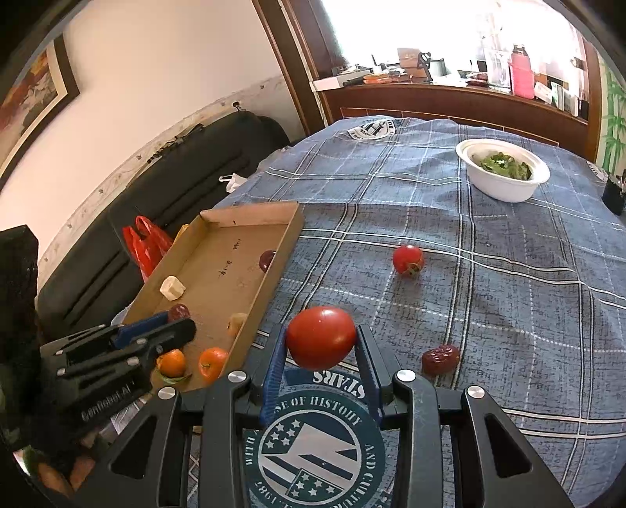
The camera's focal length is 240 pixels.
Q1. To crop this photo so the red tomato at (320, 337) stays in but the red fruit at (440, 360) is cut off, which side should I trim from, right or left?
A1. right

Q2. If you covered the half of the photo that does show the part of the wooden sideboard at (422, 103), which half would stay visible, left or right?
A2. left

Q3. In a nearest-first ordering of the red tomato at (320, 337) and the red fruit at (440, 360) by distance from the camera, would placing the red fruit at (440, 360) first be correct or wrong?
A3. wrong

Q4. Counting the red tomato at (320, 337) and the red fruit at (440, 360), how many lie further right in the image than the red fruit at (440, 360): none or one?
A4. none

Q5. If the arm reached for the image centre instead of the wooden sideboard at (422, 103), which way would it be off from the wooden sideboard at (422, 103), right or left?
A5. left

